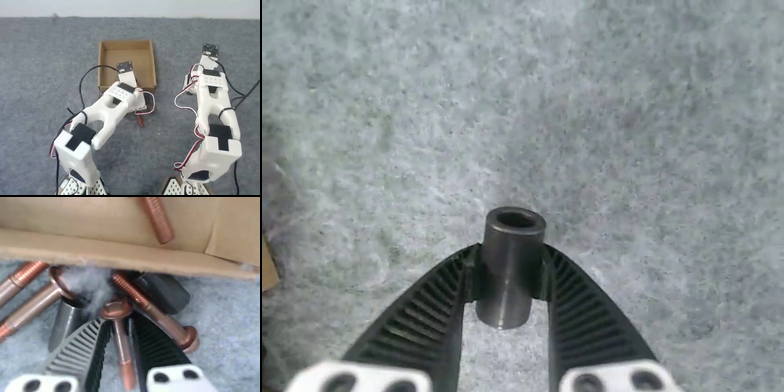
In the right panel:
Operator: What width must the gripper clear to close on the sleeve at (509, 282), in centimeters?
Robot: 2.0
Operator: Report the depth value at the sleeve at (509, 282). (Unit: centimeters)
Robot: 11.5
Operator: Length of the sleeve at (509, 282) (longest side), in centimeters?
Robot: 4.0
